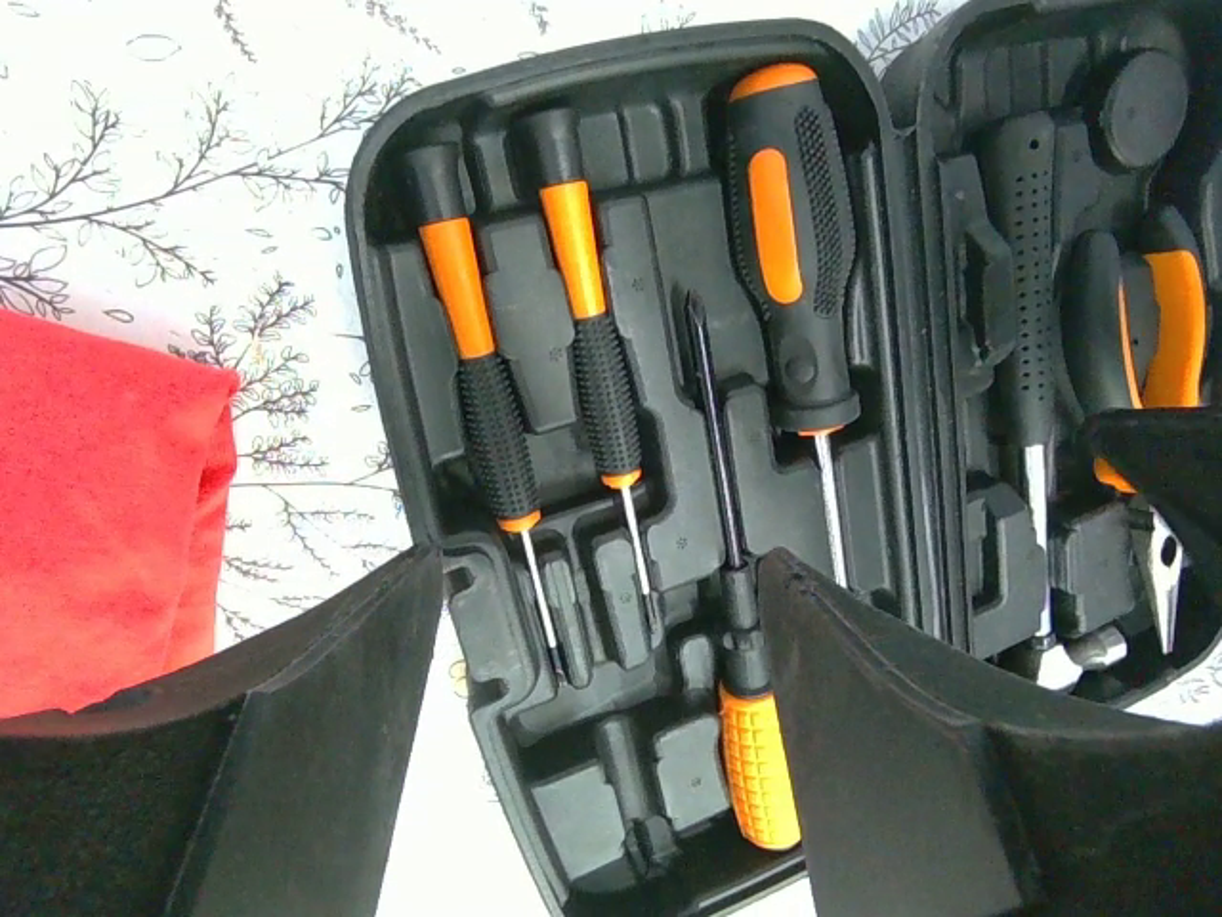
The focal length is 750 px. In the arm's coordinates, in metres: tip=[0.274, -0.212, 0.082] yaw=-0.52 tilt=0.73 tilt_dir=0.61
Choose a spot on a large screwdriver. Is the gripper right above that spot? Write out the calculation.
Large screwdriver: at (789, 230)
Going straight down, the gripper lands at: (537, 505)
Offset right in the picture ≈ 0.065 m
Offset up in the picture ≈ 0.068 m
Picture right, in the arm's axes = (cos(yaw), sin(yaw)) = (cos(-0.52), sin(-0.52)) = (0.868, -0.497)
Picture up, in the arm's axes = (-sin(yaw), cos(yaw)) = (0.497, 0.868)
Move = offset right * picture right + offset up * picture up = 0.065 * (0.868, -0.497) + 0.068 * (0.497, 0.868) = (0.090, 0.027) m
Target = tip + move = (0.274, -0.212) + (0.090, 0.027) = (0.364, -0.185) m
Length of the move = sqrt(0.090^2 + 0.027^2) = 0.094 m
Lined up (within 0.02 m)? 0.094 >= 0.02, so no
